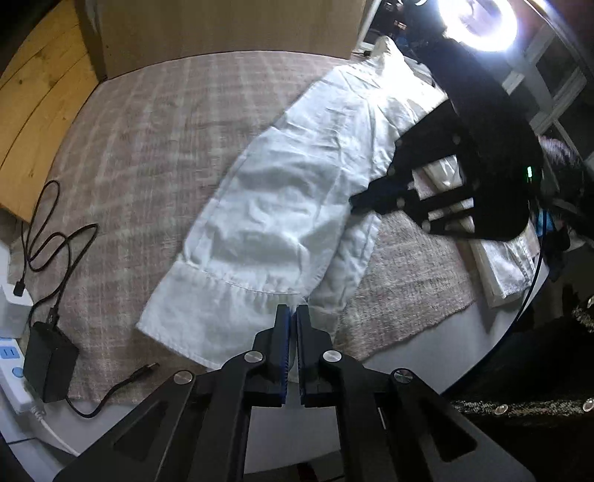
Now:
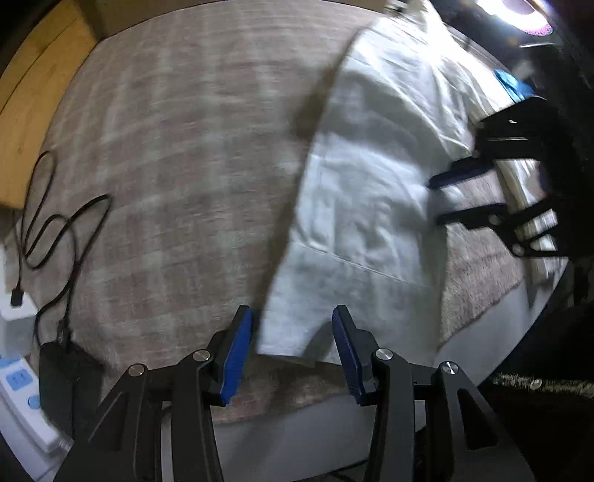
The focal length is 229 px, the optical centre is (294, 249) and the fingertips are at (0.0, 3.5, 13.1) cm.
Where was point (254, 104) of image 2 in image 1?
[203, 161]
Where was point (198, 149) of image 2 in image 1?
[160, 197]
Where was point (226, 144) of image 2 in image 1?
[179, 193]
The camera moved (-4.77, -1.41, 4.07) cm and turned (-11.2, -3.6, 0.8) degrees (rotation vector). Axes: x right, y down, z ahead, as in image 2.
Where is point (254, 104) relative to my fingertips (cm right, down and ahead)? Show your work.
Same point in image 1: (203, 161)
Lens distortion: too large to triangulate
Depth by eye ~ 14.2 cm
Right of the camera ~ -2.9 cm
Down from the camera ~ -10.7 cm
Offset = (right, down, depth) - fingertips = (-2.9, -10.7, 14.2) - (0.0, 3.5, 13.1) = (-2.9, -14.2, 1.1) cm
Is that point where the fingertips would close? no
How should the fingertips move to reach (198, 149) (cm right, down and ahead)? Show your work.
Same point in image 1: (160, 197)
Lens distortion: too large to triangulate
Depth by eye ~ 13.1 cm
Right of the camera ~ -6.3 cm
Down from the camera ~ -6.6 cm
Offset = (right, down, depth) - fingertips = (-6.3, -6.6, 13.1) - (0.0, 3.5, 13.1) = (-6.3, -10.1, 0.0) cm
Is that point where the fingertips would close? no
